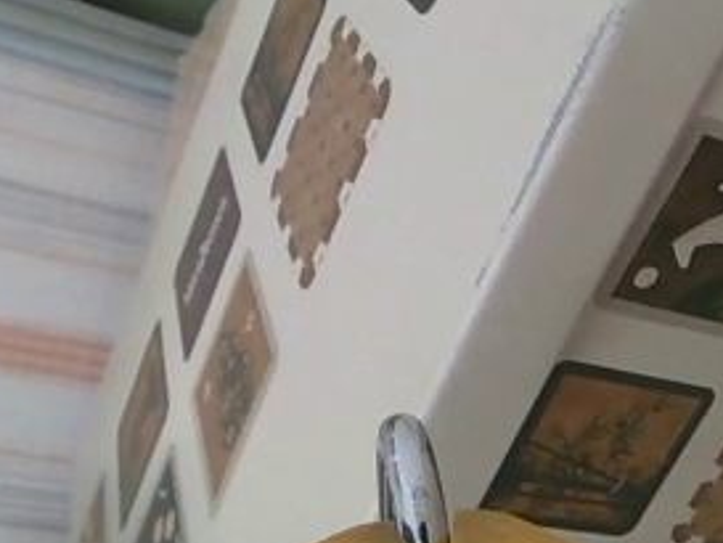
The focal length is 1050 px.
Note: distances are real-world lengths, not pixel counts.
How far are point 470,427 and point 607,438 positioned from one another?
0.024 m

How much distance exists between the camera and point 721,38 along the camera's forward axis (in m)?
0.113

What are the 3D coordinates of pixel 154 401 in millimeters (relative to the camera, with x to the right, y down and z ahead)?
(-49, 31, 258)

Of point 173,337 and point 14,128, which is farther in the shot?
point 14,128

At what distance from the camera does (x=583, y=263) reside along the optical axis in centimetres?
12.6

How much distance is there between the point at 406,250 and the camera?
0.144 meters

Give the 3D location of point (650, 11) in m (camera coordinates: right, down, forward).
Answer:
(0.031, -0.028, 0.109)

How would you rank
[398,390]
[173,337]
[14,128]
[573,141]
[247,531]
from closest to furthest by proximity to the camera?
[573,141]
[398,390]
[247,531]
[173,337]
[14,128]

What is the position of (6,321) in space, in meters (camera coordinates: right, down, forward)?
(-0.255, 0.035, 0.775)

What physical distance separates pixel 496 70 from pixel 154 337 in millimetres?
165

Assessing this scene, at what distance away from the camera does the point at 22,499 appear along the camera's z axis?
29.73 inches

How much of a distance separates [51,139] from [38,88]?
0.133ft

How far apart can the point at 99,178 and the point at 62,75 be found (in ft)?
0.283

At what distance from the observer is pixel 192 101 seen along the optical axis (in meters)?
0.741

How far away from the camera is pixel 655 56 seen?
0.113 meters

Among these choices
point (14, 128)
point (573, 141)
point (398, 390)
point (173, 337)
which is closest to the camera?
point (573, 141)

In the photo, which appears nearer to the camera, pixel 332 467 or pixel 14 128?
pixel 332 467

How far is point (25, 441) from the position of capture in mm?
764

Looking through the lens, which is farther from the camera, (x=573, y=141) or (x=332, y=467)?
(x=332, y=467)

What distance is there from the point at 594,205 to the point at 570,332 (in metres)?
0.020

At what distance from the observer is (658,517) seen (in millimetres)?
158

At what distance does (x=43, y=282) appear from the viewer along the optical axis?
0.791 m
